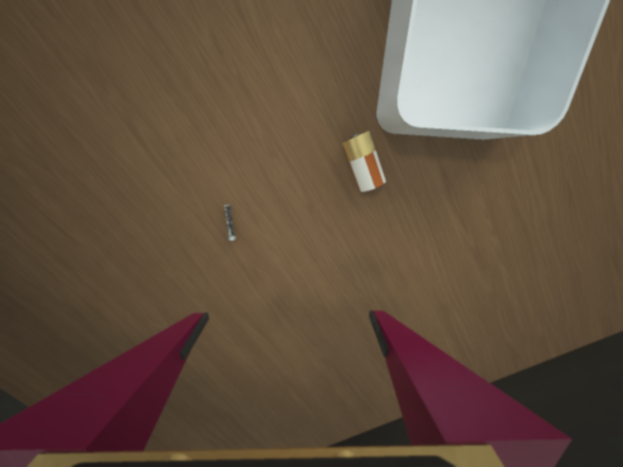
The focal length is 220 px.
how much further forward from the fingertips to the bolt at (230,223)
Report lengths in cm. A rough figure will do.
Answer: Something like 14 cm.
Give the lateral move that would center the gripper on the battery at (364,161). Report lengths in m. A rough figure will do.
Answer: For the battery at (364,161): 0.06 m to the right.
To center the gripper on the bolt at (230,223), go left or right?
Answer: Should be left.
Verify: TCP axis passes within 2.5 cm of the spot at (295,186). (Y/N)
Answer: N
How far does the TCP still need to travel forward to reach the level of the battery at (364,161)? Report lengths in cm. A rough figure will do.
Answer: 12 cm in the pointing direction.
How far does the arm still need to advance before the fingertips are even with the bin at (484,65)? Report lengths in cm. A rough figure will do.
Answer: It's 15 cm.
